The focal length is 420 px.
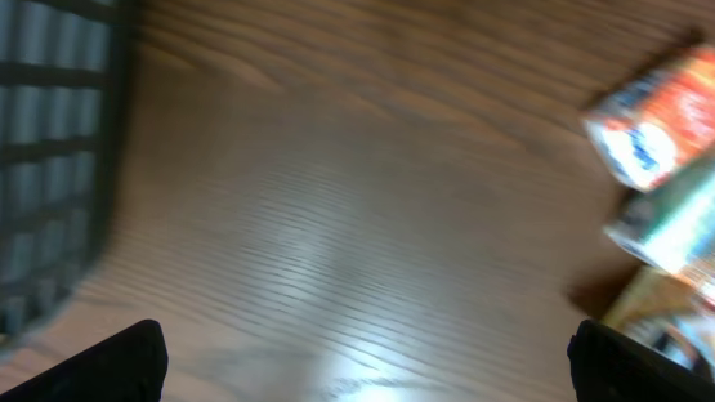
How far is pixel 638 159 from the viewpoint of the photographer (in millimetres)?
239

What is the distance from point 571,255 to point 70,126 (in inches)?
12.38

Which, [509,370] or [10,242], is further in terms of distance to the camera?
[509,370]

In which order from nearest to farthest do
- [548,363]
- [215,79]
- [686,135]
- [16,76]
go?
[16,76] → [686,135] → [215,79] → [548,363]

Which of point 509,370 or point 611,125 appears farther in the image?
point 509,370

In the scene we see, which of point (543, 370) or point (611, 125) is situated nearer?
point (611, 125)

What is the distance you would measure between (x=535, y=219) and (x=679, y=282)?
94 mm

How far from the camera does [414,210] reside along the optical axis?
28.6cm

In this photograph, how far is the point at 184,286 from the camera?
31.0 cm

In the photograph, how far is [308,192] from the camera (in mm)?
289

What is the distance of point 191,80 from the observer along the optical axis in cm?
27.9

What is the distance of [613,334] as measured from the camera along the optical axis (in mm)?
81

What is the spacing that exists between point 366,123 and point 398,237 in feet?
0.267

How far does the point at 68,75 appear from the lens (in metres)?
0.210

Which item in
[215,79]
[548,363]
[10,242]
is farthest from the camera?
[548,363]

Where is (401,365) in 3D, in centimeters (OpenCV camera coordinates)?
(3.2, 12.2, 31.0)

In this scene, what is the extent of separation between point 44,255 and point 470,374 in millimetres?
283

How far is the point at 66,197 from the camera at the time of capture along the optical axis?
0.769 feet

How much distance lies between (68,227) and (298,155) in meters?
0.142

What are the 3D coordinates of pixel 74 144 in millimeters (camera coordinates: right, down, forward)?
(-155, -31, 229)

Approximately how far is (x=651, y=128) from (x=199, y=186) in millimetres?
286

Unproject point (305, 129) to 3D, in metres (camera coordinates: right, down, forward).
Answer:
(-0.034, -0.048, 0.280)

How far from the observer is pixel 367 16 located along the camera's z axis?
0.263 m
